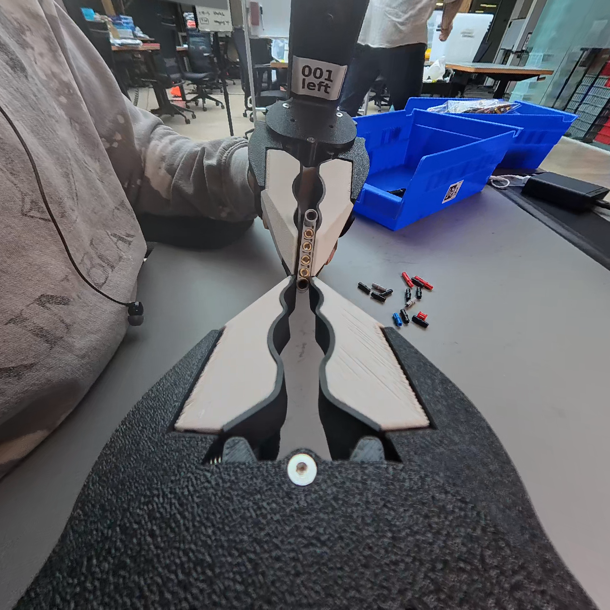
[request] does the camera sit more than 4.7 inches from the grey beam near [306, 246]
[reply] yes
[request] Which is farther from the spot the photo was taken from, the point at [220, 113] or the black adapter near [564, 189]?
[reply] point at [220, 113]
[request] Could you figure out which of the point at [497, 350] and the point at [78, 425] is farther away?
[reply] point at [497, 350]
[request] Quick one: depth of the point at [182, 440] (inches)? Leave out the unit.
[reply] 2.4
[request] Report the depth value at the point at [60, 347]. Report lengths in inches. Leave out the unit.
[reply] 6.8
[request] Along the viewing direction, how far away is the point at [89, 252] (inches)? Leave out the unit.
[reply] 8.3
